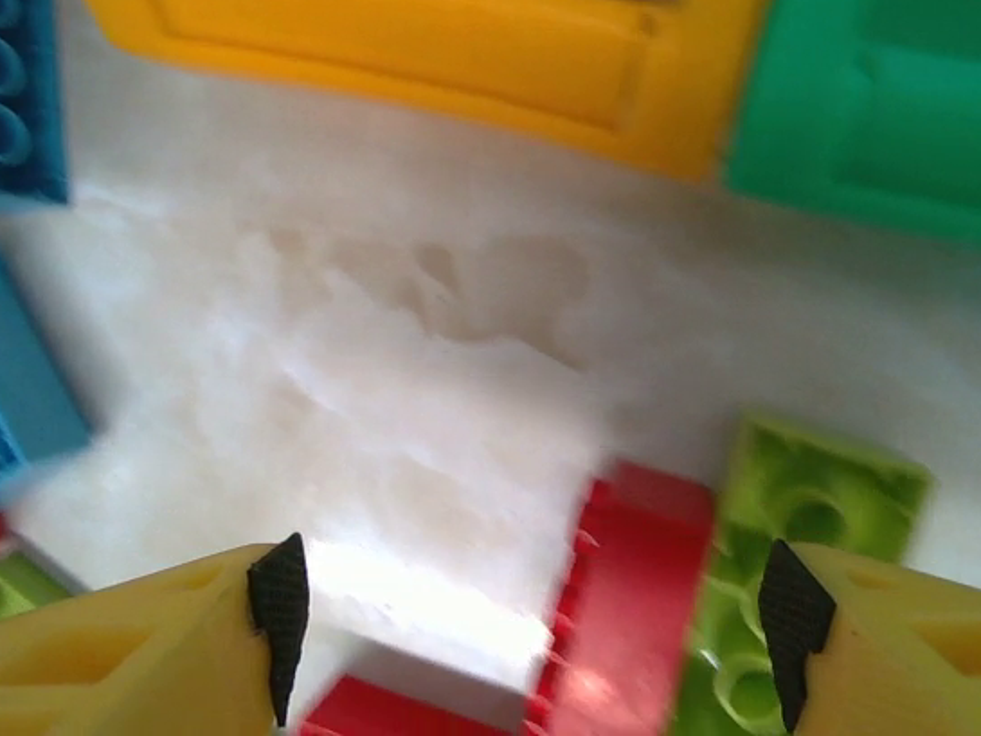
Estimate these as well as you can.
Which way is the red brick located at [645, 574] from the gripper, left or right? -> In this image, the red brick located at [645, 574] sits on the gripper's right.
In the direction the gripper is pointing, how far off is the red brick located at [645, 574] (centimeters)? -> Projected onto the approach axis, the distance from the fingertips to the red brick located at [645, 574] comes to 1.9 centimeters.
